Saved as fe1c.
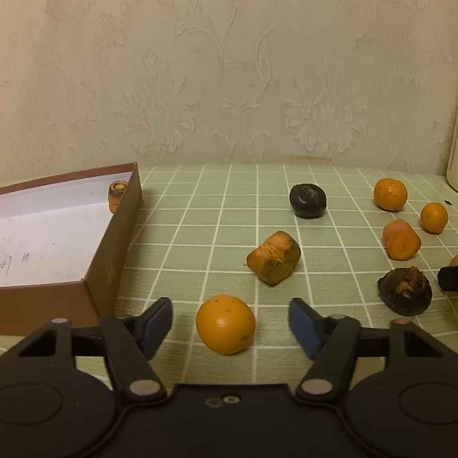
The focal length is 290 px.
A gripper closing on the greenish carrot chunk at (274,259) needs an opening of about 3.6 cm.
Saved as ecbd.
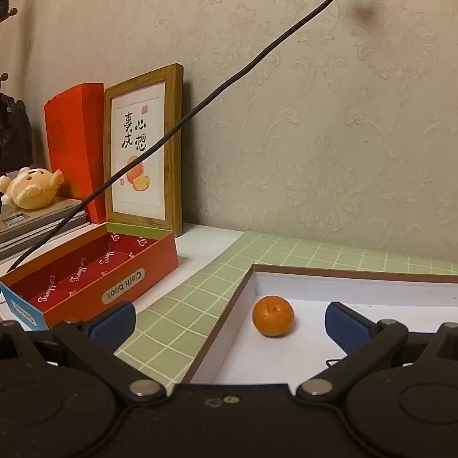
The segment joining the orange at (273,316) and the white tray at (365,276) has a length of 12.3 cm.
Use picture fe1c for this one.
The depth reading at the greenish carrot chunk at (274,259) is 19.4 cm.
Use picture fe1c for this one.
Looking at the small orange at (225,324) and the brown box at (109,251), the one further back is the brown box.
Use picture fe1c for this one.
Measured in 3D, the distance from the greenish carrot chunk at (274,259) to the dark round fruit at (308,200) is 11.1 cm.
